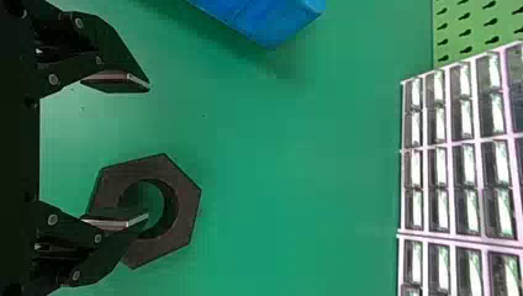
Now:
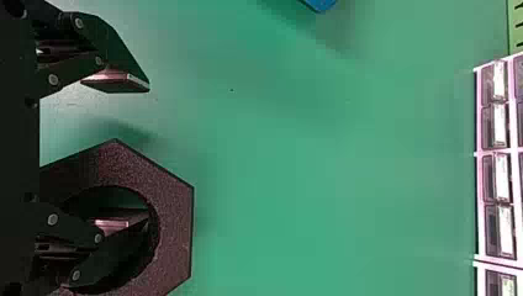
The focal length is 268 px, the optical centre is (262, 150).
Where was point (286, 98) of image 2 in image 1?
[244, 117]
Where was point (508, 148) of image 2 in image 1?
[421, 146]
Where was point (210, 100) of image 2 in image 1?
[188, 123]
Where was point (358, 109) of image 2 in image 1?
[301, 122]
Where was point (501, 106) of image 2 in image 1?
[417, 114]
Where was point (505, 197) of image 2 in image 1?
[417, 184]
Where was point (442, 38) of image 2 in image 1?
[373, 59]
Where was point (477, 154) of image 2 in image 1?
[402, 151]
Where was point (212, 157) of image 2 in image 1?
[191, 164]
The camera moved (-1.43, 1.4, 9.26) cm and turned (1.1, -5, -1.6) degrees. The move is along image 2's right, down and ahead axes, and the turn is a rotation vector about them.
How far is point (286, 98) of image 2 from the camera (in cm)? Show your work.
Match in image 1: (244, 117)
Lens distortion: small
Without the rotation = (244, 117) rotated by (-1.1, 5, 1.6) degrees = (268, 122)
Parallax in y = 122 - 98 = 24 px
Pixels from centre = 122 - 150 = -28 px
Depth = (focal length * move down - pixels from centre * move ahead) / parallax = (268 * 1.4 - (-28) * 9.26) / 24 = (375.2 - (-259.28)) / 24 = 634.48 / 24 = 26.4 cm
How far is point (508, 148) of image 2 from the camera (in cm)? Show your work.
Match in image 1: (421, 146)
Lens distortion: small
Without the rotation = (421, 146) rotated by (-1.1, 5, 1.6) degrees = (454, 156)
Parallax in x = 454 - 508 = -54 px
Pixels from centre = 454 - 262 = 192 px
Depth = (focal length * move right - pixels from centre * move ahead) / parallax = (268 * (-1.43) - 192 * 9.26) / (-54) = (-383.24 - 1777.92) / (-54) = -2161.16 / (-54) = 40.0 cm
